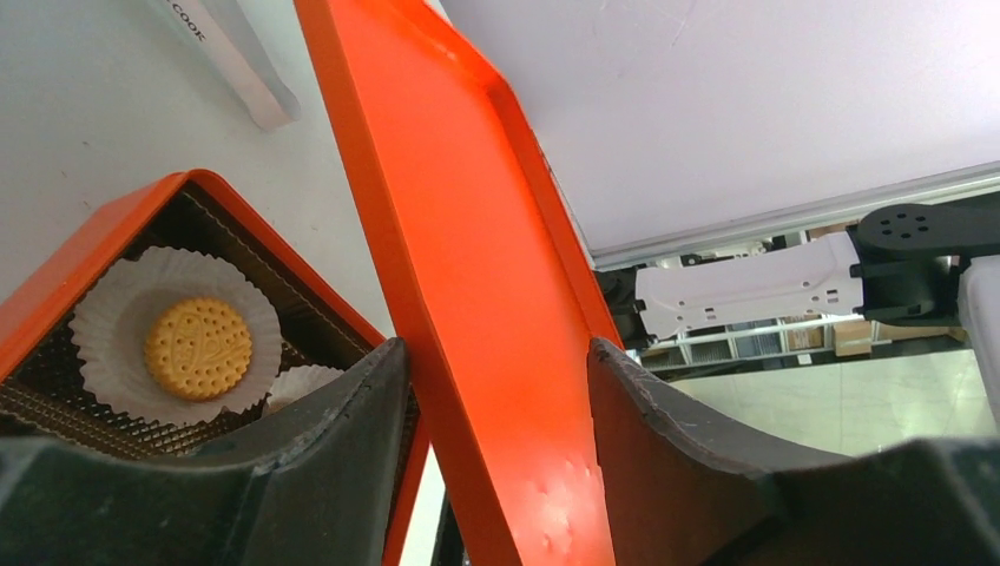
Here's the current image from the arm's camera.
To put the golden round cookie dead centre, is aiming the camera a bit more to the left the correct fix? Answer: yes
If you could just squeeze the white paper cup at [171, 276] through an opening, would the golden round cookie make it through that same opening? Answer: yes
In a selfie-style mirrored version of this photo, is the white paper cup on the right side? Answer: yes
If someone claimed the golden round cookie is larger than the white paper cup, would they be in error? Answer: yes
